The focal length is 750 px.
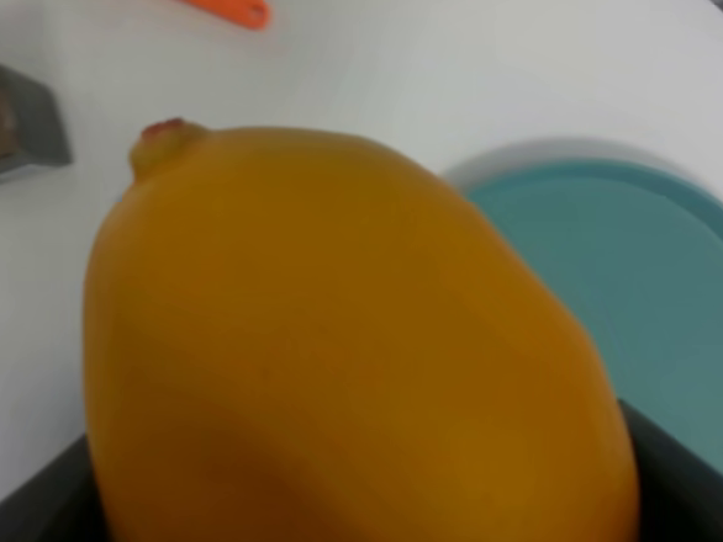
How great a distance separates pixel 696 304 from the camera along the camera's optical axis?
14.30 inches

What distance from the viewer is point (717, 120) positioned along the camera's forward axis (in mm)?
364

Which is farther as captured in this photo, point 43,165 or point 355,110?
point 355,110

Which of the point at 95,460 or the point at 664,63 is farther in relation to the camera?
the point at 664,63

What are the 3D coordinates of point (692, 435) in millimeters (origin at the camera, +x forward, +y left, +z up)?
(367, -160, -79)

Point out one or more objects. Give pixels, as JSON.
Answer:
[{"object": "mango", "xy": [359, 360]}]

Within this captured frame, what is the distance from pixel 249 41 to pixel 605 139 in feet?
0.56

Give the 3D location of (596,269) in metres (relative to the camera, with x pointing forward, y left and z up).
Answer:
(0.357, -0.111, 0.001)

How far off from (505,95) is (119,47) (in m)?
0.17

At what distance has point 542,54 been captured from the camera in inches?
13.86

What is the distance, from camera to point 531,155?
1.165 feet

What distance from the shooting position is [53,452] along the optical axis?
33.7 centimetres

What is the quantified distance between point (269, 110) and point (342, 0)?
59 millimetres

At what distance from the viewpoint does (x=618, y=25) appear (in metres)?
0.35

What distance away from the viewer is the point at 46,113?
30.8 cm

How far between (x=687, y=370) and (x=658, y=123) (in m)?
0.12

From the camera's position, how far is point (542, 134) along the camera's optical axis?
1.164 ft

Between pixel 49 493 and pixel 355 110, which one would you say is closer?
pixel 49 493
